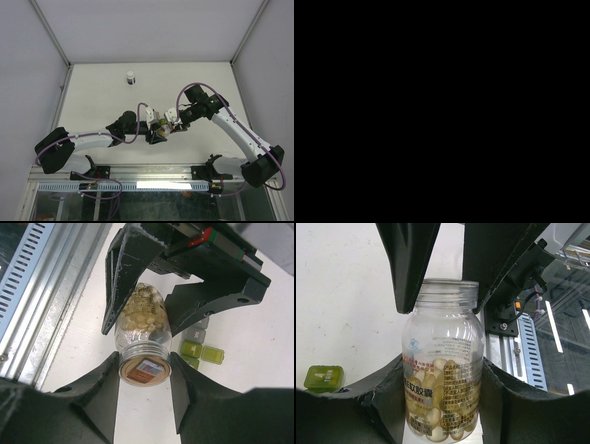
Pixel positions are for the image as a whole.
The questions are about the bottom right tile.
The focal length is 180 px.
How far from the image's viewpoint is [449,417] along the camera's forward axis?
3.98 inches

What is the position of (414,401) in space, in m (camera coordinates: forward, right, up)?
(0.103, -0.017, -0.038)

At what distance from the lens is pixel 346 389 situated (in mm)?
72

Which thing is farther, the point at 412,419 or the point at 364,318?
the point at 364,318

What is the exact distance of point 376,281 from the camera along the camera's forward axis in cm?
35.2

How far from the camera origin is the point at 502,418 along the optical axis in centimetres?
7.3

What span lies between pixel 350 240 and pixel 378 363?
29.4 cm

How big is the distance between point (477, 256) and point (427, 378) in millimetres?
76

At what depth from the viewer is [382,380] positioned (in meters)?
0.087

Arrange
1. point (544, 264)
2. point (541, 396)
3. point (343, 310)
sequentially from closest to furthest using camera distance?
1. point (541, 396)
2. point (544, 264)
3. point (343, 310)

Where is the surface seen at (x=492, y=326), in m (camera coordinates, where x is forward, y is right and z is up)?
(0.358, 0.098, 0.017)

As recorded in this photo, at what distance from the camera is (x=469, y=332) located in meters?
0.096

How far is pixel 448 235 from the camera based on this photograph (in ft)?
1.579

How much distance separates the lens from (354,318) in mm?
303

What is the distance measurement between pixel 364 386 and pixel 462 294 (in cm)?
6.2

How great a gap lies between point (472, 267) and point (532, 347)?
1.008ft

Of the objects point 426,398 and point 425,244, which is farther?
point 426,398
